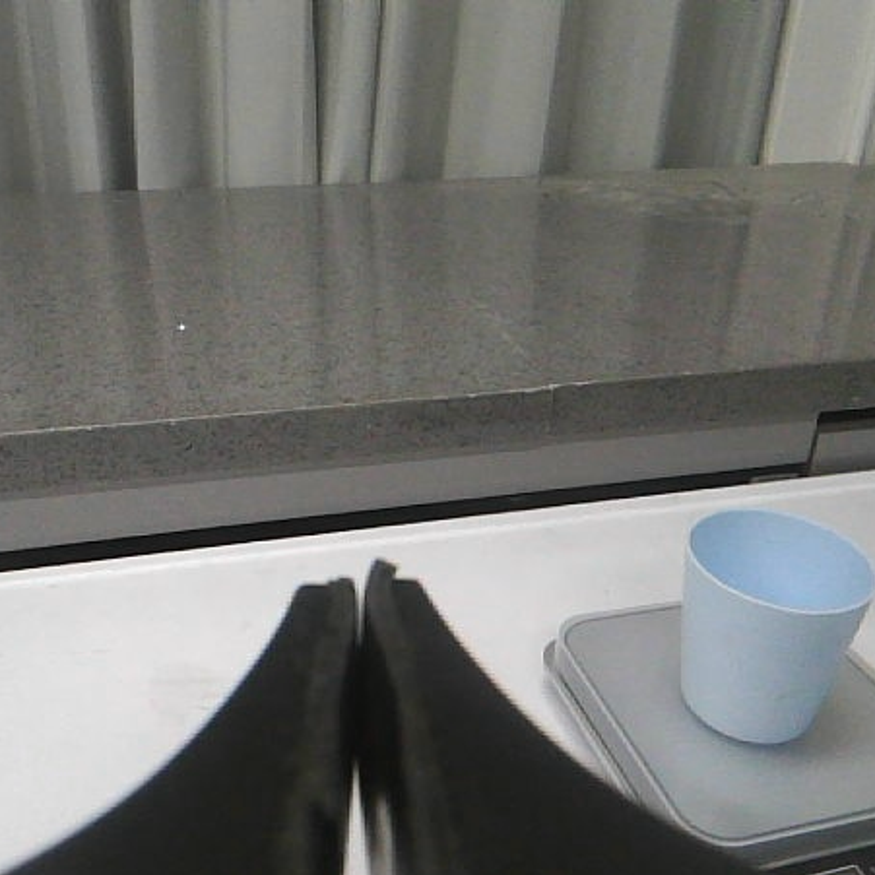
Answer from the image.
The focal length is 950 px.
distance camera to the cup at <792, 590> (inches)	16.7
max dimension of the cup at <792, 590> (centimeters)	9.8
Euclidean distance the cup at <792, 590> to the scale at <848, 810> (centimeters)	9.0
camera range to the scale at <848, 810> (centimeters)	38.9
